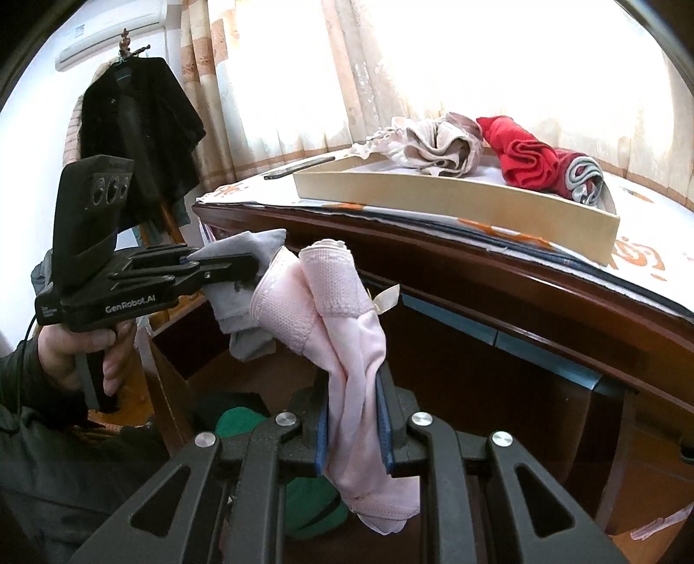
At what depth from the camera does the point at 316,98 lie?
731 millimetres

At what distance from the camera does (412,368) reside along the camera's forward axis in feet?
0.863

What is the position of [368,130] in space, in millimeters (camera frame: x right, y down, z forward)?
(57, -540, 736)

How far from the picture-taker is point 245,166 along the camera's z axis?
1242mm

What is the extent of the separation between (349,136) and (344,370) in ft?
2.960

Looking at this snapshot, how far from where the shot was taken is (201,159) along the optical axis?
1.274m

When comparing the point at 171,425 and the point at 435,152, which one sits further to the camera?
the point at 435,152

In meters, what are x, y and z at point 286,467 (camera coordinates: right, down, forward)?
(-0.018, 0.049, 0.064)

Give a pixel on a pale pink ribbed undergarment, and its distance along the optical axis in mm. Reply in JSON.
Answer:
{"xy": [342, 346], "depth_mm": 98}

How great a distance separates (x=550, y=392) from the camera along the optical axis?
0.198m

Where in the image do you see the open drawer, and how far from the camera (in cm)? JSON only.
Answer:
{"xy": [463, 390], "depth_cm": 23.0}

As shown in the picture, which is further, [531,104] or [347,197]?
[531,104]

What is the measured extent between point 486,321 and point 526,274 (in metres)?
0.054

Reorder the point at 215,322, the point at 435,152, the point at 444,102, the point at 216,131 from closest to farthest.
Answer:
the point at 435,152 < the point at 215,322 < the point at 444,102 < the point at 216,131

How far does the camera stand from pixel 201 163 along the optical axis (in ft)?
4.229

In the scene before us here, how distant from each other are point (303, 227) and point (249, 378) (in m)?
0.178

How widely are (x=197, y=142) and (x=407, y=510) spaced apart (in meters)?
1.404

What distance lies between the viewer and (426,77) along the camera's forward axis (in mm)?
497

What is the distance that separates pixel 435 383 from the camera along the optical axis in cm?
24.3
